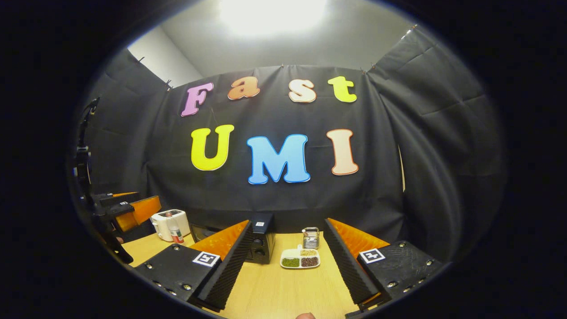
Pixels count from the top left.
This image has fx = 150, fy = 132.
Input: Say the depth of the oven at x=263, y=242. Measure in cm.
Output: 42.6 cm
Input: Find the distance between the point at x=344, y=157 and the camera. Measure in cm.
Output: 80.2 cm
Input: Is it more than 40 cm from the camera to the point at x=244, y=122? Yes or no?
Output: yes
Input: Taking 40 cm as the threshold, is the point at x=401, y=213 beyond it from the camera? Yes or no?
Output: yes
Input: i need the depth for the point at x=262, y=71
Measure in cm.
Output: 99.9 cm
